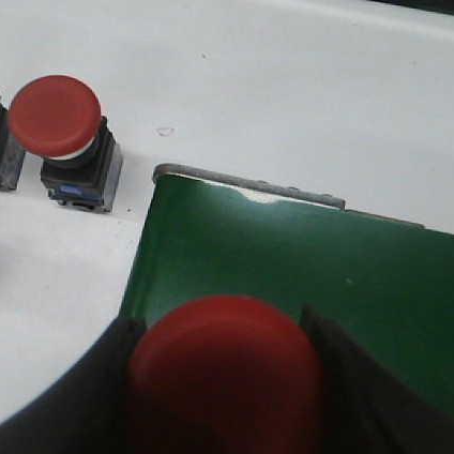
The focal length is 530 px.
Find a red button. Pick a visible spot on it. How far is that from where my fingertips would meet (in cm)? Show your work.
Where the fingertips would meet: at (219, 385), depth ≈ 11.6 cm
Red button: at (55, 112), depth ≈ 22.4 cm
Ahead = object depth - fingertip depth = 22.4 - 11.6 = 10.8 cm
Right of the fingertips ≈ -7.0 cm
Down from the fingertips ≈ -8.5 cm
Total distance = √(ahead² + right² + down²) = √(10.8² + (-7.0)² + (-8.5)²) = 15.4 cm
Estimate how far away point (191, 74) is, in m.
0.315
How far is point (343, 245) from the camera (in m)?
0.212
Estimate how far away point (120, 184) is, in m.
0.294
